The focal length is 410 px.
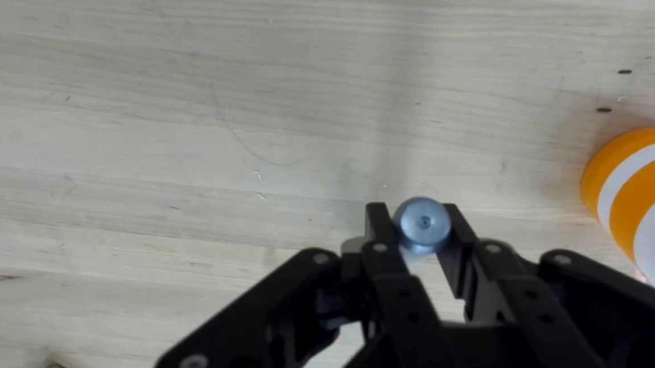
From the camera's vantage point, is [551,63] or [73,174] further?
[73,174]

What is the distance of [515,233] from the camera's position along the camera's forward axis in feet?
0.88

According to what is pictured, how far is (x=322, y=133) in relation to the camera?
0.25 m

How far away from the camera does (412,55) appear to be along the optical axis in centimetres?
22.6

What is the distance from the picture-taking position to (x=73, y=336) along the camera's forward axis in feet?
1.11

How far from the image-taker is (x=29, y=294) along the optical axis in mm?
322

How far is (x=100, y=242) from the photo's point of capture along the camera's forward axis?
29.6 cm

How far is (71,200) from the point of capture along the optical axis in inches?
11.13

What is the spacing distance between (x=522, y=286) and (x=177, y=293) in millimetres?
272

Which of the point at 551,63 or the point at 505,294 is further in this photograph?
the point at 551,63

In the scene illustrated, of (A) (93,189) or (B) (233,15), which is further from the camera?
(A) (93,189)

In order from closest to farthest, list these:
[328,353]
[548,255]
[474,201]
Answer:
[548,255]
[474,201]
[328,353]

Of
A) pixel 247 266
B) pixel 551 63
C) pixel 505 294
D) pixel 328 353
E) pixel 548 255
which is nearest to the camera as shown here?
pixel 505 294

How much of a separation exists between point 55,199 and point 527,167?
307mm

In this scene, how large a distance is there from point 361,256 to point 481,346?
4.4 centimetres

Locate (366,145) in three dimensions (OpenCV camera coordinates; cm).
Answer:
(2.4, -2.3, 25.0)

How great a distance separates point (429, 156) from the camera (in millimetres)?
250

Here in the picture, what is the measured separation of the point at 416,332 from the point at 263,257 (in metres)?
0.22

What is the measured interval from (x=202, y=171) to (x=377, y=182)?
111 mm

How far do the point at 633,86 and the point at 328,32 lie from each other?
0.557 feet

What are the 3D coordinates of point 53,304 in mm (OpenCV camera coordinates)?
(-212, 94, 325)

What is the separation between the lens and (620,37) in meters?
0.21

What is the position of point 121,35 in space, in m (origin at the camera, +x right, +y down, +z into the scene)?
(-0.114, -0.082, 0.233)
